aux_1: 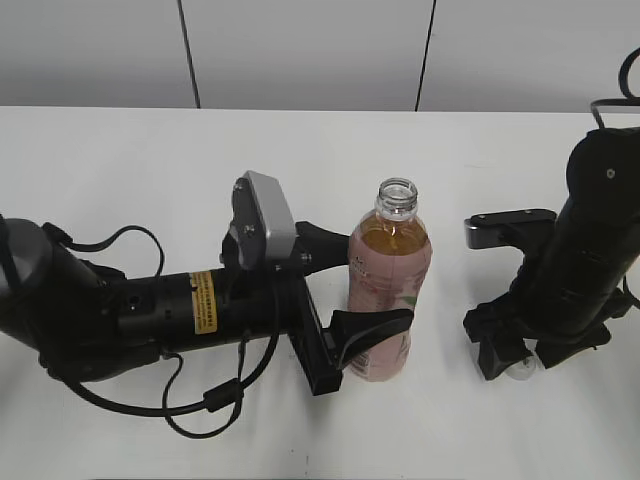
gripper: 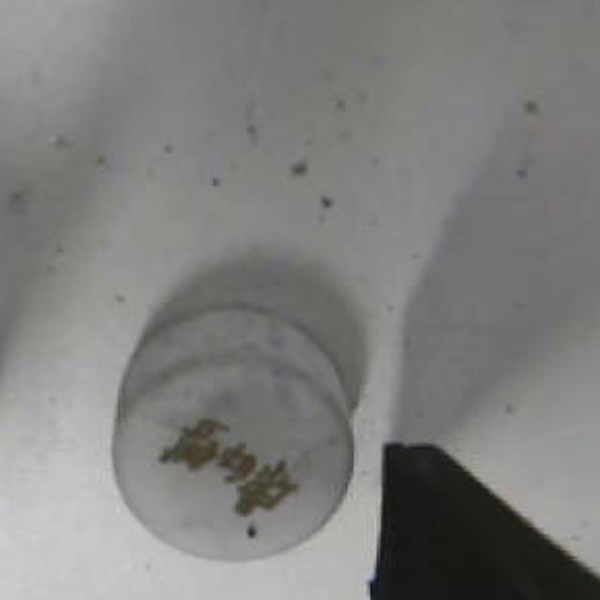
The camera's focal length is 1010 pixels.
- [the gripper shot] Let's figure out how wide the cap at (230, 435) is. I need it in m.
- It measures about 0.026 m.
